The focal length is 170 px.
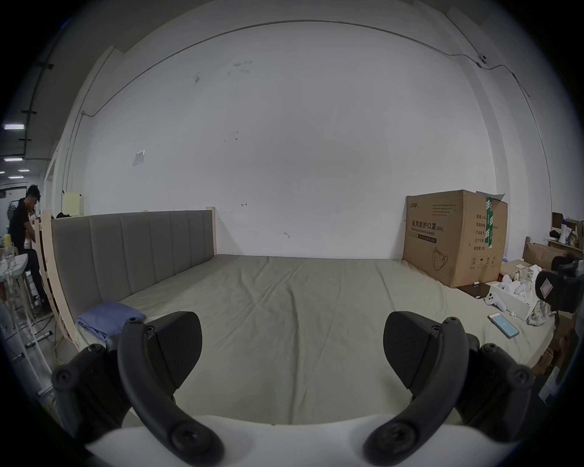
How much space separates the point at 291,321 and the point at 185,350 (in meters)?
0.48

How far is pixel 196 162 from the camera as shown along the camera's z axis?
125.6cm

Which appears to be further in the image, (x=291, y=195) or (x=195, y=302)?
(x=291, y=195)

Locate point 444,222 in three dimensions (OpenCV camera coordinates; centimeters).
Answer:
(83.4, -6.4, 71.0)

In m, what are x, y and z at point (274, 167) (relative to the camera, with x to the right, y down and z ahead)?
(-0.133, -0.496, 1.213)

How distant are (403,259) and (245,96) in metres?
1.88

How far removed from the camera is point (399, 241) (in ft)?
3.90

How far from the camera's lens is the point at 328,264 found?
1.08 meters

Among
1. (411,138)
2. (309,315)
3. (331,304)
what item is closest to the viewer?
(309,315)

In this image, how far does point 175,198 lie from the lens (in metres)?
1.31

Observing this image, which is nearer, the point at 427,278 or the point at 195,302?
the point at 195,302

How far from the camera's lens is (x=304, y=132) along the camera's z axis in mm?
1154

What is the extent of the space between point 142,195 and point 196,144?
0.83m

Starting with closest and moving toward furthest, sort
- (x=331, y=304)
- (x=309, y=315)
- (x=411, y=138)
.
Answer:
(x=309, y=315) < (x=331, y=304) < (x=411, y=138)

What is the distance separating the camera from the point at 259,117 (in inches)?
45.97

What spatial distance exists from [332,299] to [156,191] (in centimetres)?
176.8

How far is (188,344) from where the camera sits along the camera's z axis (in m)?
0.07

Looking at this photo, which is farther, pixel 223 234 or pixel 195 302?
pixel 223 234

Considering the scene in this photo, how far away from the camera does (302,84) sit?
109.3cm

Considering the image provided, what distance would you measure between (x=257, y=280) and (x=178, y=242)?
1.696 feet

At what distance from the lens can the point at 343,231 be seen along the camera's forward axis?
48.20 inches

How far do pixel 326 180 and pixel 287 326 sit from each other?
3.313ft

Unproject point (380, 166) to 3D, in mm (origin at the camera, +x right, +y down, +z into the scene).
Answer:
(665, -509, 1128)
